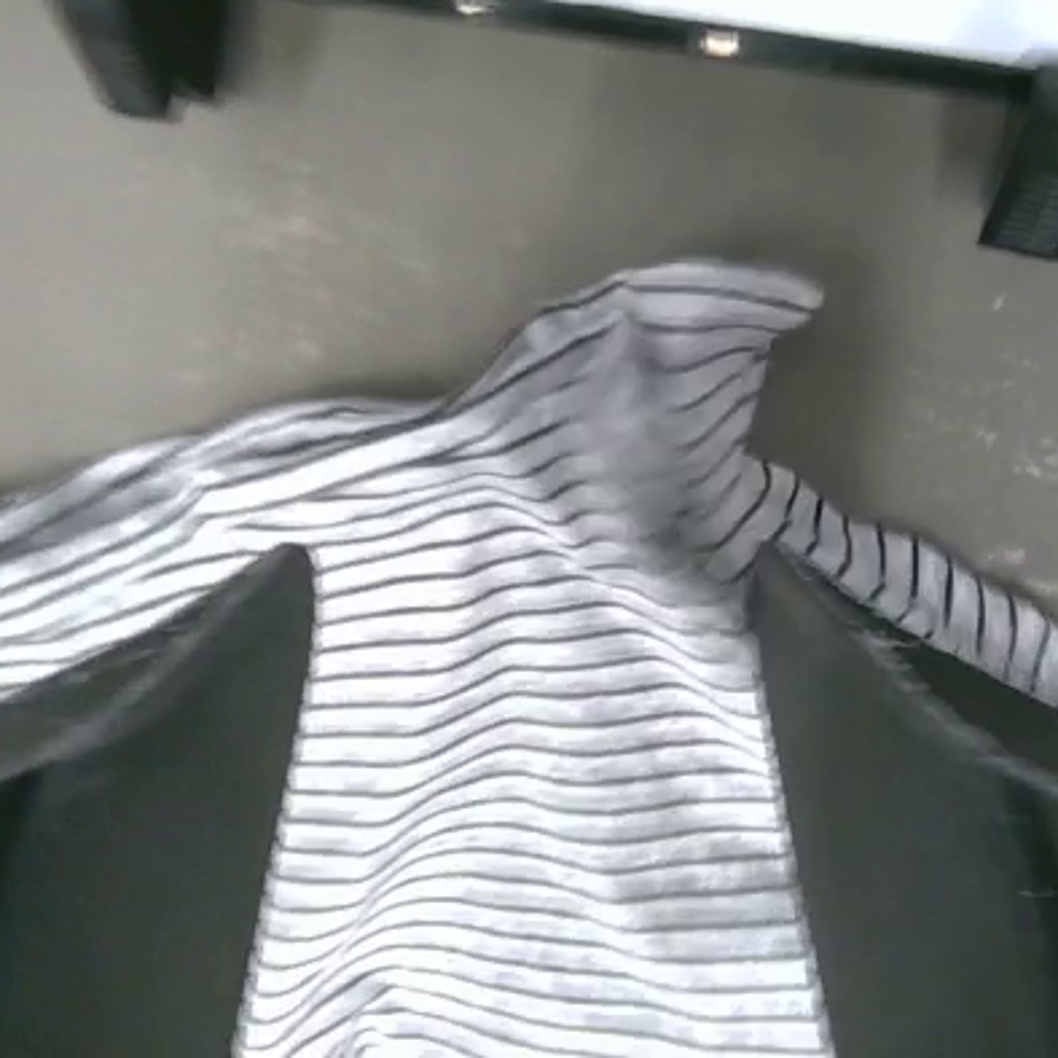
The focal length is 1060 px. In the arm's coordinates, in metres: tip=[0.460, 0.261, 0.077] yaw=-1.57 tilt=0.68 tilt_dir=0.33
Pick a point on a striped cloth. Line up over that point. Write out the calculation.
Striped cloth: pixel (533, 857)
Going straight down, the gripper lands at: (605, 468)
Gap right in the image ≈ -0.015 m
Gap up in the image ≈ -0.091 m
Image right, in the arm's axes = (cos(yaw), sin(yaw)) = (cos(-1.57), sin(-1.57)) = (0.001, -1.000)
Image up, in the arm's axes = (-sin(yaw), cos(yaw)) = (1.000, 0.001)
Move = gap right · image right + gap up · image up = -0.015 · (0.001, -1.000) + (-0.091) · (1.000, 0.001) = (-0.091, 0.015) m
New position = tip + move = (0.460, 0.261) + (-0.091, 0.015) = (0.369, 0.276) m
Distance to move = √((-0.091)² + 0.015²) = 0.092 m
Lined up to begin with (within 0.02 m)? 0.092 ≥ 0.02, so no
